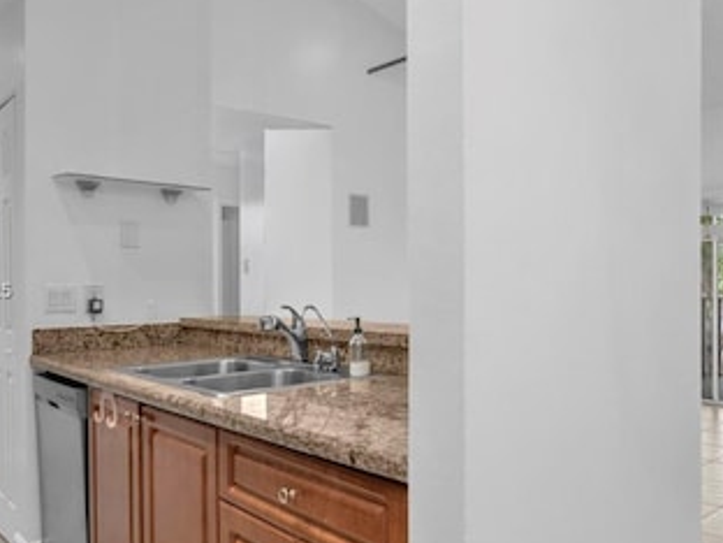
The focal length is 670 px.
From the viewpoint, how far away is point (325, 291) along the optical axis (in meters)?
5.55

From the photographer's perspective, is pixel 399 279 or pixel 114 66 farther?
pixel 399 279

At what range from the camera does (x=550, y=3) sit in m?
1.09

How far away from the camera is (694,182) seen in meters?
1.47

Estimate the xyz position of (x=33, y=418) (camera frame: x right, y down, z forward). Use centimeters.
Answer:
(-141, 65, 316)

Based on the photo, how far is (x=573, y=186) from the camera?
1.14 m

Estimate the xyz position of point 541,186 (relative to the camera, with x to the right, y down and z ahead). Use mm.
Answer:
(301, -140, 1074)

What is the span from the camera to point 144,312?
11.8ft

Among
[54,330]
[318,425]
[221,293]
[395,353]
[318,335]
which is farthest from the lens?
[221,293]

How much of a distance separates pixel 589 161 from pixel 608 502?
2.11 ft

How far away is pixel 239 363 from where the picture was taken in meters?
2.91

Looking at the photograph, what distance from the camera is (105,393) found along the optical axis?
2407mm

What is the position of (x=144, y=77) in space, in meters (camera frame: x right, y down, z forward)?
(-1.03, -0.95, 3.50)

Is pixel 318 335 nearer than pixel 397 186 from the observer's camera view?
Yes

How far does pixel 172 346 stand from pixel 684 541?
2734 millimetres

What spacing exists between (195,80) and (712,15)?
144 inches

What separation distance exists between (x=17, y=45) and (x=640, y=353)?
3.15 m

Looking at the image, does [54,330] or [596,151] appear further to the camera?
[54,330]

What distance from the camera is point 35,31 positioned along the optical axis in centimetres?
320

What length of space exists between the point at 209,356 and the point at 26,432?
0.83 meters

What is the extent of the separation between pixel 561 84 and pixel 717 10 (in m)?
4.40

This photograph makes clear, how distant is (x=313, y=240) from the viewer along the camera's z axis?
18.6 ft

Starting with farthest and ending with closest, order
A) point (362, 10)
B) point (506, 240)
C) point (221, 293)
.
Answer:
point (221, 293)
point (362, 10)
point (506, 240)
